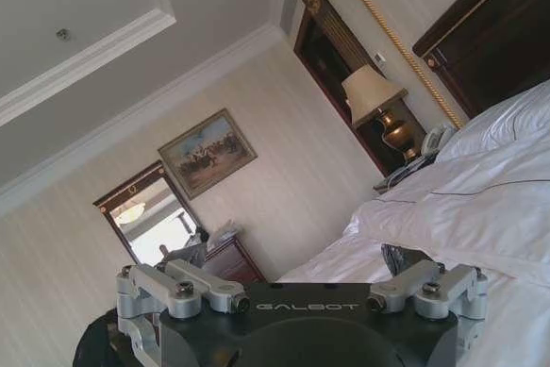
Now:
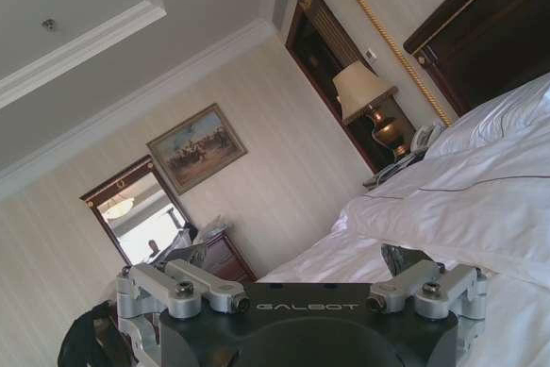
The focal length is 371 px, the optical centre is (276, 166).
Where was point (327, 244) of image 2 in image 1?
[339, 248]
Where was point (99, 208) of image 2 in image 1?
[111, 213]
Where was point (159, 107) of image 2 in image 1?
[170, 113]
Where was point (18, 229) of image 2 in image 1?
[33, 235]
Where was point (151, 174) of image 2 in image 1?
[162, 179]
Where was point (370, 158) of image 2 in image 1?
[380, 162]
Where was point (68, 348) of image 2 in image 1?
[82, 352]
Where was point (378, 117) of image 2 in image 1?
[388, 120]
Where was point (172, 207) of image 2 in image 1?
[182, 211]
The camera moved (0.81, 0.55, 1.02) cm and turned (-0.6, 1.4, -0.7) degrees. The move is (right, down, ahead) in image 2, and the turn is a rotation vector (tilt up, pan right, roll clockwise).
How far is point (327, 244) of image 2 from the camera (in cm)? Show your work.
Same point in image 1: (339, 248)
Lens distortion: small
Without the rotation = (339, 248) rotated by (0.6, -1.4, 0.7) degrees = (329, 244)
Parallax in x = 329 - 327 = 2 px, too small to triangulate
Estimated depth ≈ 160.3 cm
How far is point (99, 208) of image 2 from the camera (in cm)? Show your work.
Same point in image 1: (111, 213)
Lens distortion: small
Without the rotation = (111, 213) rotated by (0.6, -1.4, 0.7) degrees = (100, 207)
Parallax in x = 100 - 99 = 1 px, too small to triangulate
Estimated depth ≈ 352.1 cm
